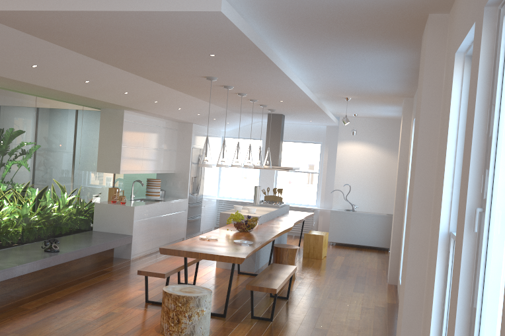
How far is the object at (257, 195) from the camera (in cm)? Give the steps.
Endpoints: (257, 185), (256, 205)
Physical size: about 36.2 cm
Size in pixels = sqrt((257 - 256)^2 + (205 - 185)^2) = 20 px
Focal length: about 590 px
Distance = focal length * physical size / size in pixels = 590 * 36.2 / 20 = 1067.9 cm
